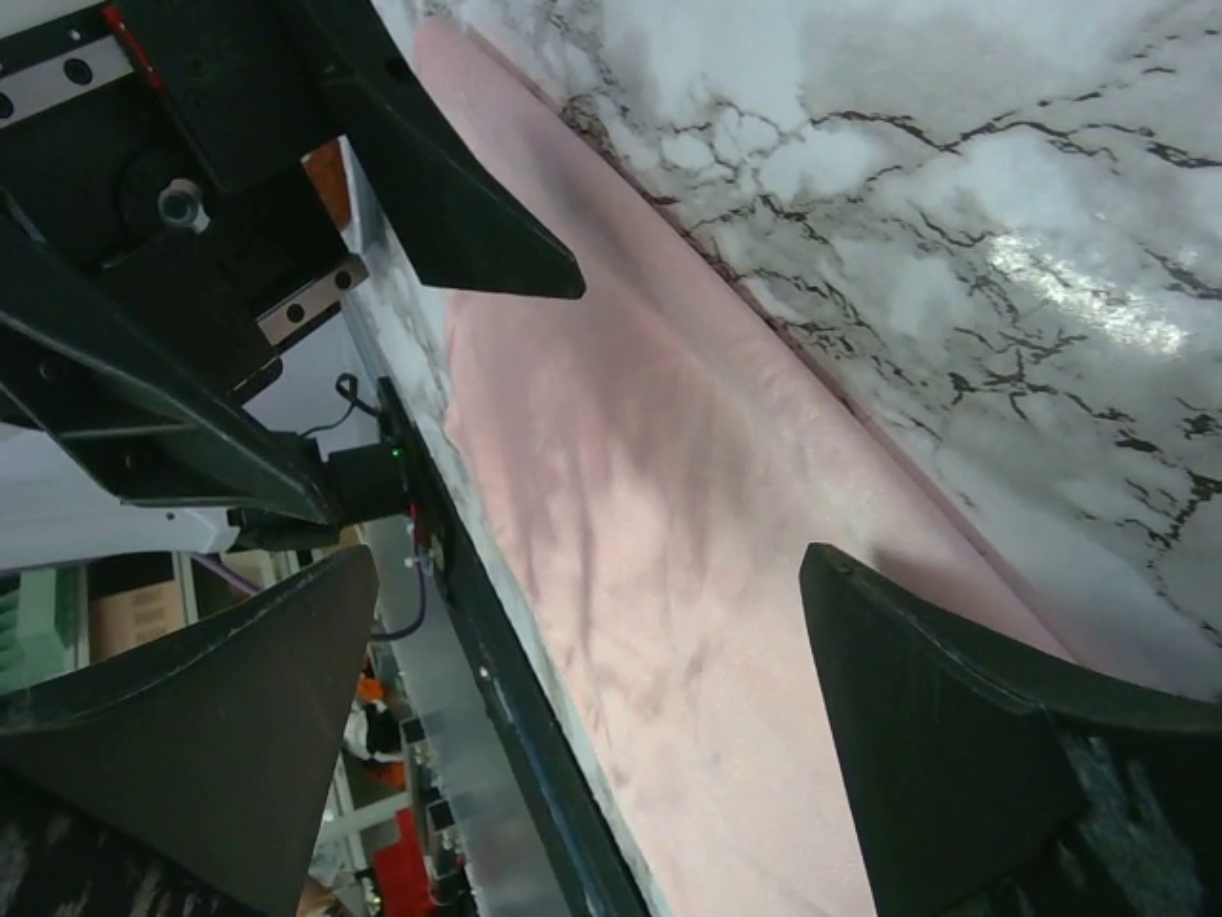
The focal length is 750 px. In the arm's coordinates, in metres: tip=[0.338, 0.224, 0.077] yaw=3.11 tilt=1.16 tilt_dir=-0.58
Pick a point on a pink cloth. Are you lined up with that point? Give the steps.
Pink cloth: pixel (659, 459)
Where the gripper would land, going straight down: (824, 500)
Offset right in the image ≈ -0.076 m
Offset up in the image ≈ -0.015 m (as if seen from straight overhead; perspective puts the point's pixel above the landing spot)
Image right, in the arm's axes = (cos(yaw), sin(yaw)) = (cos(3.11), sin(3.11)) = (-1.000, 0.032)
Image up, in the arm's axes = (-sin(yaw), cos(yaw)) = (-0.032, -1.000)
Move = offset right × image right + offset up × image up = -0.076 × (-1.000, 0.032) + (-0.015) × (-0.032, -1.000) = (0.076, 0.013) m
Goal = tip + move = (0.338, 0.224) + (0.076, 0.013) = (0.414, 0.237) m
Distance to move = √(0.076² + 0.013²) = 0.077 m
Lined up (within 0.02 m)? 0.077 ≥ 0.02, so no
